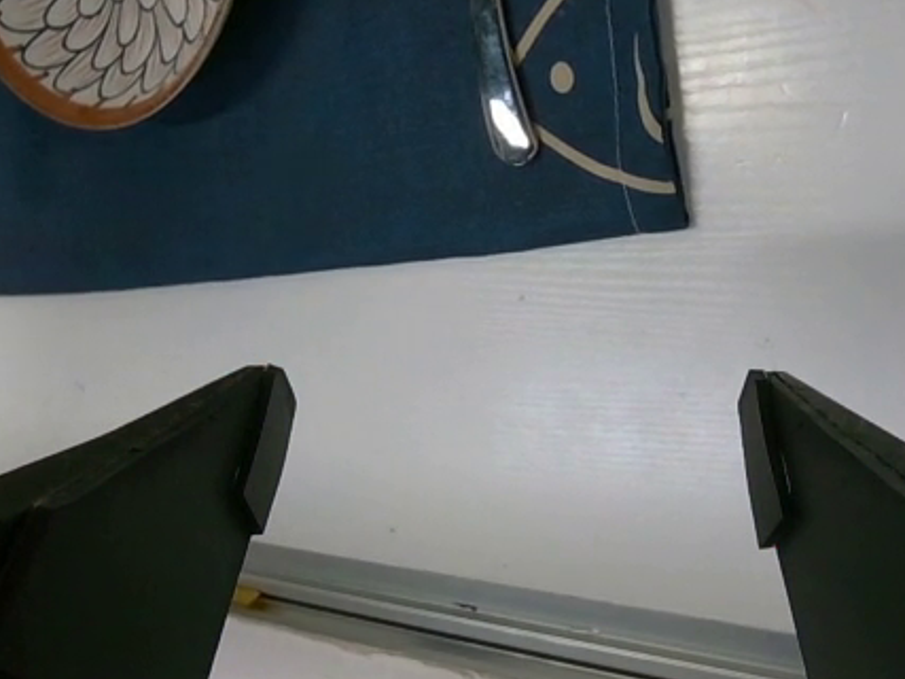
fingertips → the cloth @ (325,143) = 25.0 cm
